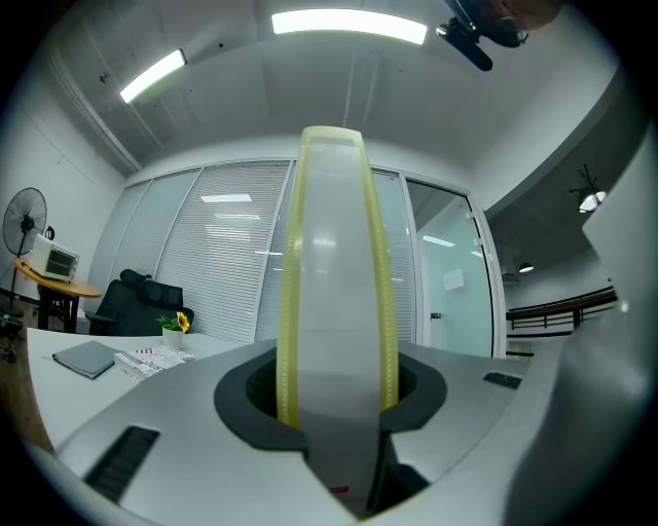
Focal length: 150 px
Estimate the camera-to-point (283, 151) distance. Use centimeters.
142
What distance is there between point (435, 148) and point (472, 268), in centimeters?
162
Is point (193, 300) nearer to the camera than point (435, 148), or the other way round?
point (193, 300)
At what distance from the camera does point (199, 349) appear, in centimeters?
56
